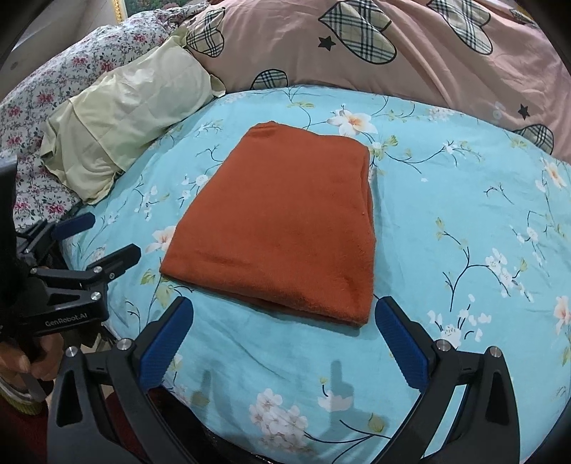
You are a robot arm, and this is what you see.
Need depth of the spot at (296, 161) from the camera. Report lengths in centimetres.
The distance from the camera to the spot at (296, 161) is 30.6 centimetres.
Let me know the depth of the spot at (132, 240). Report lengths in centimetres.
The depth of the spot at (132, 240) is 30.5 centimetres.
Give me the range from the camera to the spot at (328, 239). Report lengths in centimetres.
The distance from the camera to the spot at (328, 239) is 21.4 centimetres.
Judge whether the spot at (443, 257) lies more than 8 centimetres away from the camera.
Yes.
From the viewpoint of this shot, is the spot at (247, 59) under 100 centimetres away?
Yes.
